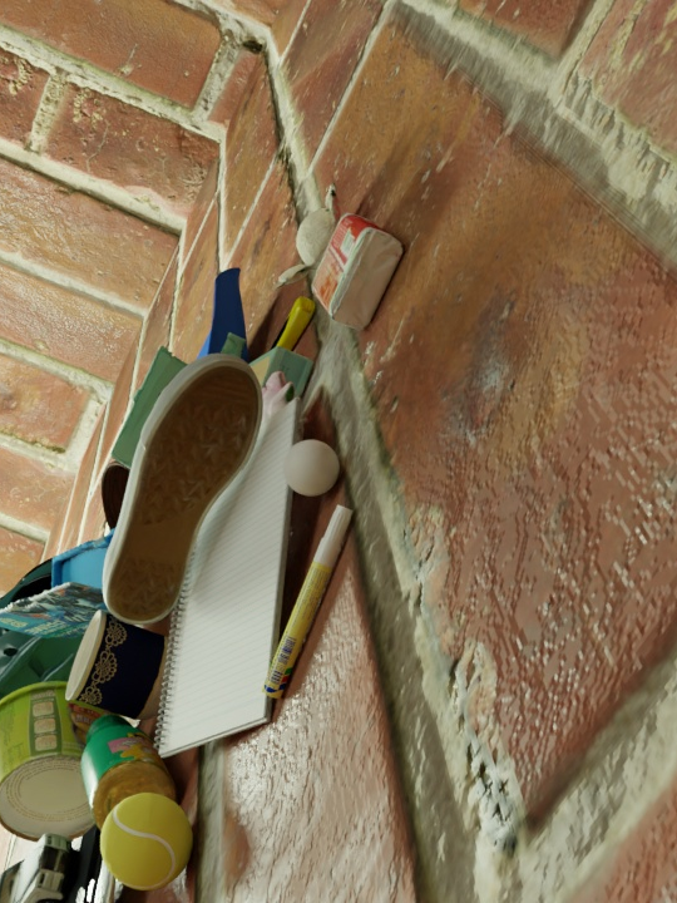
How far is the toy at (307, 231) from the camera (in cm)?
107.8
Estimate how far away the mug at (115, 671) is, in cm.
107.1
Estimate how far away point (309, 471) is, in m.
0.80
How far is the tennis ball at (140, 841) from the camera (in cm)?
81.2
